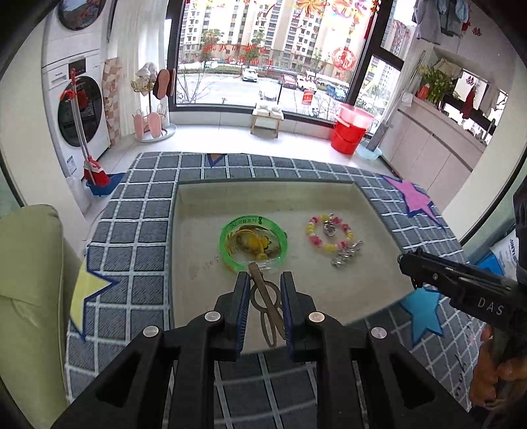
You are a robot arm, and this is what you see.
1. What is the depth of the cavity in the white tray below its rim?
roughly 22 mm
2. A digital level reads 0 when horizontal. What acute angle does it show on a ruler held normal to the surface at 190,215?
roughly 88°
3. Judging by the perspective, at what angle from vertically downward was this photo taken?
roughly 45°
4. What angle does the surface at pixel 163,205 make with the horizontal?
roughly 0°
